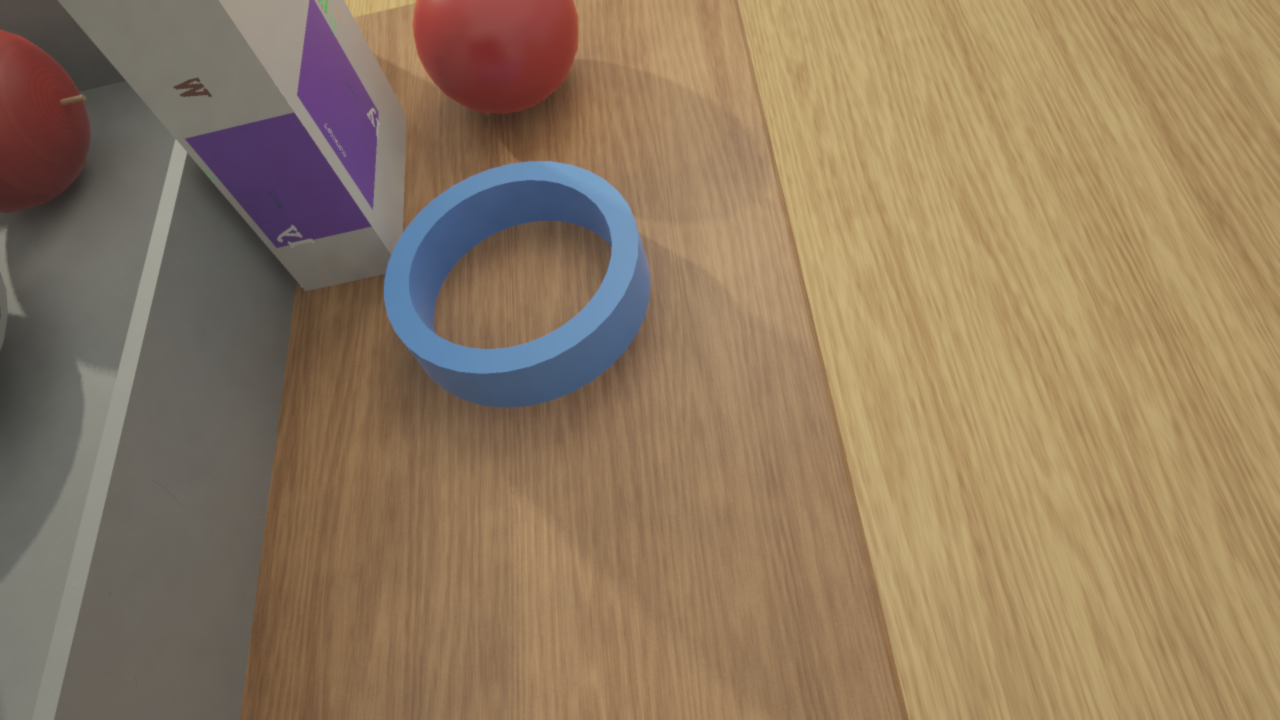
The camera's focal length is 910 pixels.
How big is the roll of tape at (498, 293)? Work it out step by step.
True size: about 9.2 cm
Endpoints: (396, 333), (640, 238)
Size in pixels = sqrt((640 - 396)^2 + (333 - 238)^2) = 262 px
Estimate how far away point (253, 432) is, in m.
0.321
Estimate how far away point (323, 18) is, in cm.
33.8
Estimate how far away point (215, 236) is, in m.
0.321
